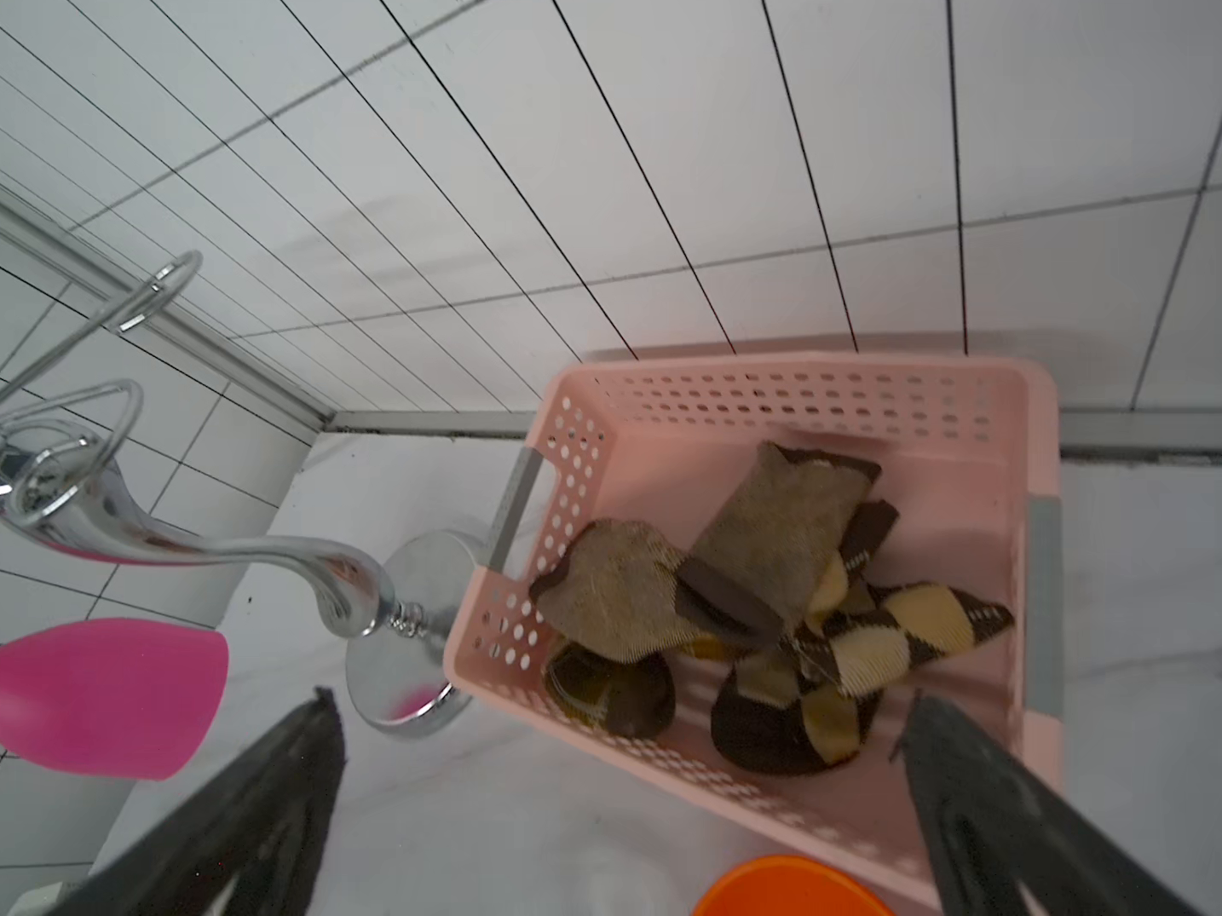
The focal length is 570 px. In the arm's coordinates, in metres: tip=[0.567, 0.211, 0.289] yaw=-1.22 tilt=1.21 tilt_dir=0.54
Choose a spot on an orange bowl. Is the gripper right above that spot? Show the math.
Orange bowl: at (781, 885)
Spot straight below the gripper: (835, 841)
Gap right in the picture ≈ -0.031 m
Gap up in the picture ≈ -0.011 m
Picture right, in the arm's axes = (cos(yaw), sin(yaw)) = (cos(-1.22), sin(-1.22)) = (0.344, -0.939)
Picture up, in the arm's axes = (-sin(yaw), cos(yaw)) = (0.939, 0.344)
Move = gap right * picture right + gap up * picture up = -0.031 * (0.344, -0.939) + (-0.011) * (0.939, 0.344) = (-0.021, 0.025) m
Goal = tip + move = (0.567, 0.211) + (-0.021, 0.025) = (0.546, 0.236) m
Length of the move = sqrt((-0.021)^2 + 0.025^2) = 0.033 m
Lined up (within 0.02 m)? 0.033 >= 0.02, so no
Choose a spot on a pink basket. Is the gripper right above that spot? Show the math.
Pink basket: at (650, 434)
Spot straight below the gripper: (835, 841)
Gap right in the picture ≈ -0.095 m
Gap up in the picture ≈ 0.251 m
Picture right, in the arm's axes = (cos(yaw), sin(yaw)) = (cos(-1.22), sin(-1.22)) = (0.344, -0.939)
Picture up, in the arm's axes = (-sin(yaw), cos(yaw)) = (0.939, 0.344)
Move = gap right * picture right + gap up * picture up = -0.095 * (0.344, -0.939) + 0.251 * (0.939, 0.344) = (0.203, 0.176) m
Goal = tip + move = (0.567, 0.211) + (0.203, 0.176) = (0.770, 0.387) m
Length of the move = sqrt(0.203^2 + 0.176^2) = 0.269 m
Lined up (within 0.02 m)? 0.269 >= 0.02, so no
